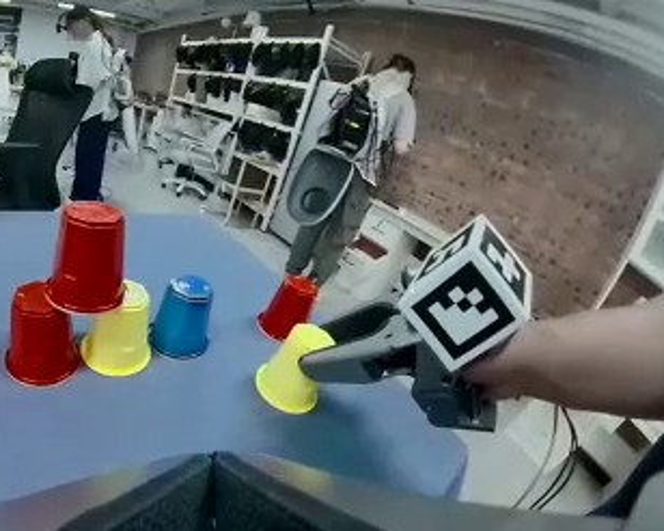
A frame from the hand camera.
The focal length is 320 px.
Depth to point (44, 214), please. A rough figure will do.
About 43 cm.
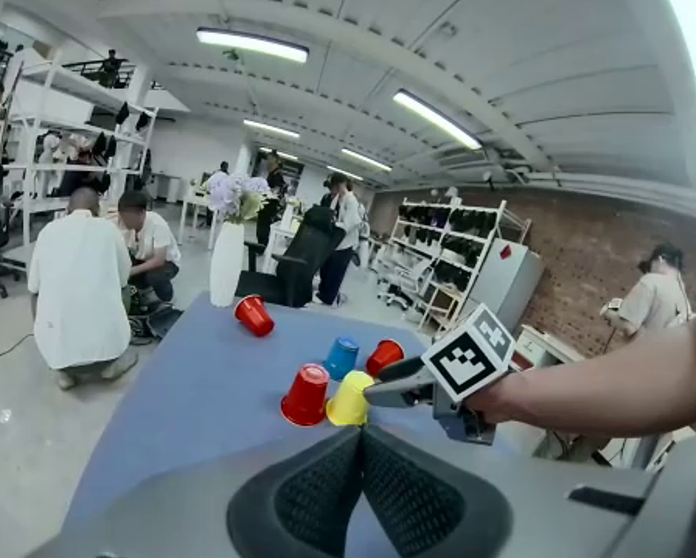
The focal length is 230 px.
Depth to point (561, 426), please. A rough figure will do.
About 16 cm.
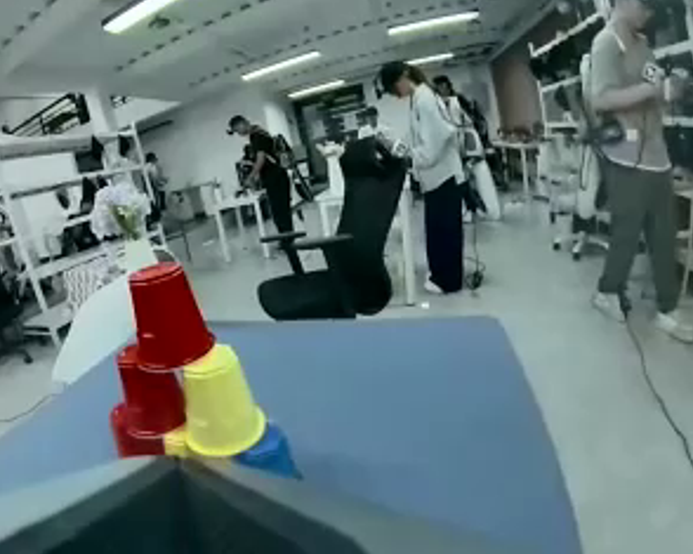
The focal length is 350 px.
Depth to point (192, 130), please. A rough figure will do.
About 497 cm.
